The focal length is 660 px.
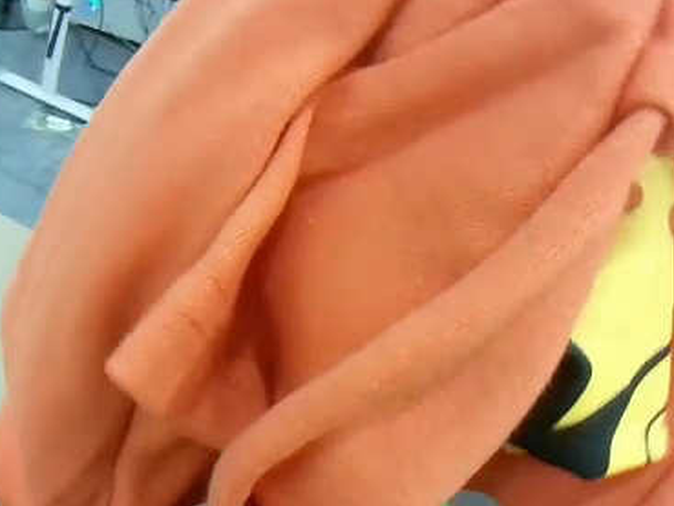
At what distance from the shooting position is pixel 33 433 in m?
0.115

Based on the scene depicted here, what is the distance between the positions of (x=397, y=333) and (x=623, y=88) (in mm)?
45

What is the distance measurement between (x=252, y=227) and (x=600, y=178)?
0.161ft

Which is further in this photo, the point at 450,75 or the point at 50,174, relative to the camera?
the point at 50,174

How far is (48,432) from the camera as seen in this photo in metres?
0.114

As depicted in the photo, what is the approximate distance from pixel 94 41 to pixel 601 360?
272.0 centimetres

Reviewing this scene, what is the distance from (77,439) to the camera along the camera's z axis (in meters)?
0.114

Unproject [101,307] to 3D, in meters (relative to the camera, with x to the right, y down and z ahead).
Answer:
(-0.039, 0.009, 0.105)

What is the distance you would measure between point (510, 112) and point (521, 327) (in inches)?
1.15

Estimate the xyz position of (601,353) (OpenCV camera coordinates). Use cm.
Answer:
(4.4, 1.6, 10.3)

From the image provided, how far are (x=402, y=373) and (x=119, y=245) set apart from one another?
49 millimetres

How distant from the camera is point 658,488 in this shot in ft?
0.373

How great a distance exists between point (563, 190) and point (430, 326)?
0.081ft

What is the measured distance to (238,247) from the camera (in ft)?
0.316

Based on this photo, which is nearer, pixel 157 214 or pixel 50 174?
pixel 157 214

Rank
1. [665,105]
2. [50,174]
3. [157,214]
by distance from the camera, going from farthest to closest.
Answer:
[50,174]
[157,214]
[665,105]

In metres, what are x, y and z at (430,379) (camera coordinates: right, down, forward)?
(0.012, 0.017, 0.087)

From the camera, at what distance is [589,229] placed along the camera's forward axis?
81 mm

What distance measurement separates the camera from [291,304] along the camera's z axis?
101 mm

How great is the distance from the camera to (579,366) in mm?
103

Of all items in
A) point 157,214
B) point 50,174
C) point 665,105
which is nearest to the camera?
point 665,105

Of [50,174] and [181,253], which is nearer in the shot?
[181,253]

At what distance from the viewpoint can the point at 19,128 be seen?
6.249ft
